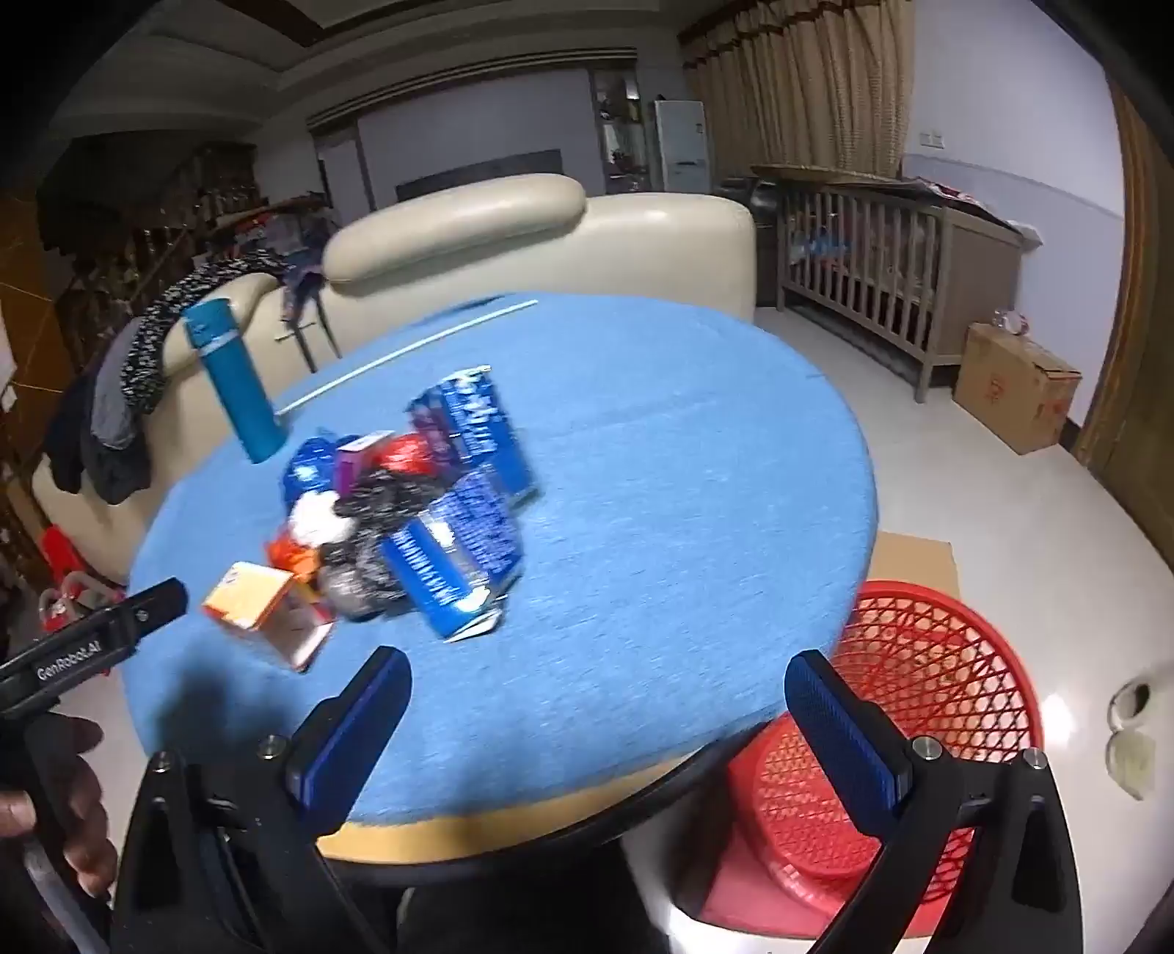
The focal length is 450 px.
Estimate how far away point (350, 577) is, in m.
0.24
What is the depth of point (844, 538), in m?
0.26
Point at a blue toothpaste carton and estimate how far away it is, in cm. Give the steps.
Position in the image: (454, 558)
Endpoints: (429, 506), (503, 601)
Size in the image = sqrt((503 - 429)^2 + (601 - 506)^2) = 120 px
True size: about 7.0 cm
Distance = focal length * true size / size in the image = 450 * 7.0 / 120 = 26.2 cm
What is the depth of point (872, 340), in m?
1.79
